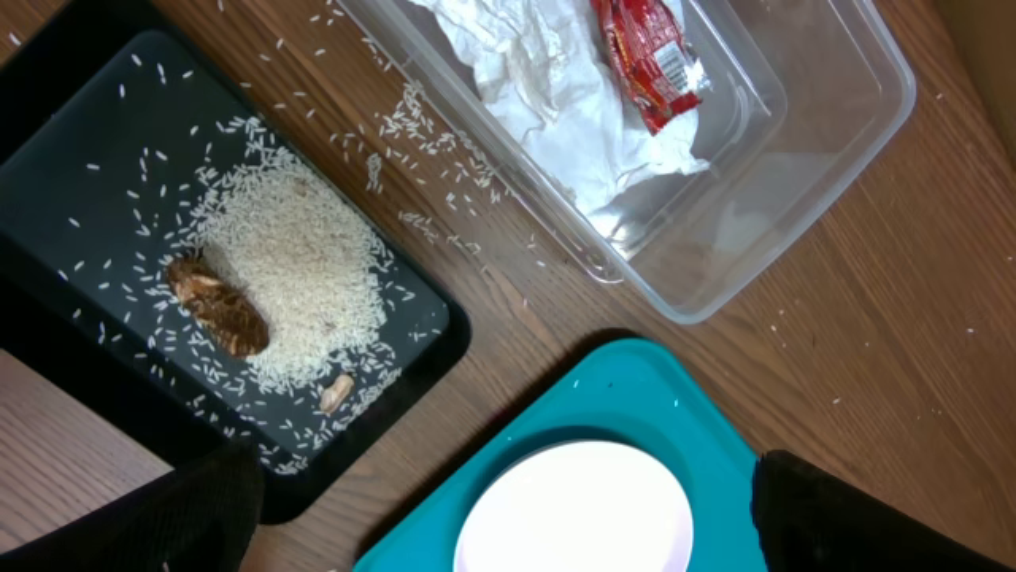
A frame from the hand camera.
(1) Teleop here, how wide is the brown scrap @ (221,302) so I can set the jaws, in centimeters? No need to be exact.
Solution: 3 centimeters
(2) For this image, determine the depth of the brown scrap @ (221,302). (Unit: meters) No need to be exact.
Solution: 0.30 meters
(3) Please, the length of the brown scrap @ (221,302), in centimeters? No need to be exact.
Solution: 7 centimeters
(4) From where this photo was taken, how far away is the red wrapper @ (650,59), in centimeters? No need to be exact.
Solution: 31 centimeters
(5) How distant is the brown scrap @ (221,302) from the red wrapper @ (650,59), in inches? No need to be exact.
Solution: 12 inches
